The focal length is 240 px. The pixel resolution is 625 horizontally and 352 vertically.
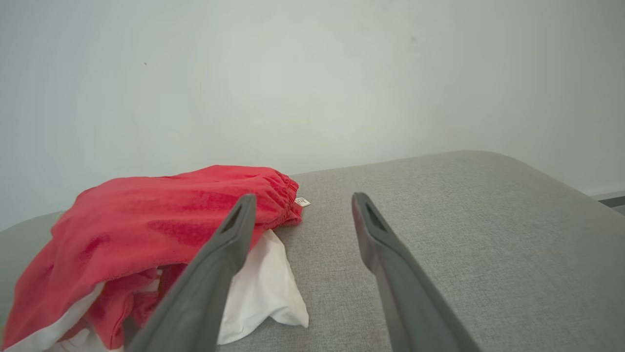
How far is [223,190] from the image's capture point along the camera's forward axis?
0.696 ft

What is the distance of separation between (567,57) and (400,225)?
24.71 inches

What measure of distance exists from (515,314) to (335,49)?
0.531m

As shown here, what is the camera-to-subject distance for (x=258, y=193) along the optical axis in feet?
0.763

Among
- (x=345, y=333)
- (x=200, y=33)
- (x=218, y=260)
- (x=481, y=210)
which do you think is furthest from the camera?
(x=200, y=33)

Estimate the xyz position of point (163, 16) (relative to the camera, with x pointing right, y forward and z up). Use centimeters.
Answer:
(-30.7, 47.5, 36.6)

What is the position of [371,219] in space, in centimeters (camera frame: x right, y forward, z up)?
(2.3, 9.2, -1.0)

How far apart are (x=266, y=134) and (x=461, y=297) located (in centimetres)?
51.4

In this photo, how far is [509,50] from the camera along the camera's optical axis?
50.1cm

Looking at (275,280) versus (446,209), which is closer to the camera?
(275,280)

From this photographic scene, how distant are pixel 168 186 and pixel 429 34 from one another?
575 mm

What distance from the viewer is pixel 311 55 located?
0.512 m

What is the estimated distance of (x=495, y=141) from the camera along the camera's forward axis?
0.592 meters

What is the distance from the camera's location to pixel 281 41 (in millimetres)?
499

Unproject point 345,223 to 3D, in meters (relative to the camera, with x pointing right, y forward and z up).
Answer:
(0.040, 0.292, -0.035)

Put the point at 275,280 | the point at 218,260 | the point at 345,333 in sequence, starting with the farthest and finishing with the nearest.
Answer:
1. the point at 275,280
2. the point at 345,333
3. the point at 218,260

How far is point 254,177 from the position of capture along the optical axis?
0.861 ft

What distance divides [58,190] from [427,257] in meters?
0.942

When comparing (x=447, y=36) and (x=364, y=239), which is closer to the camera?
(x=364, y=239)

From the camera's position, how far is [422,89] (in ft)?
1.775

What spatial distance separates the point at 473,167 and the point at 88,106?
0.832m

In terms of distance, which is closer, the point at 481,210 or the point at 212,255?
the point at 212,255

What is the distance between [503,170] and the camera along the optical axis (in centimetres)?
36.0
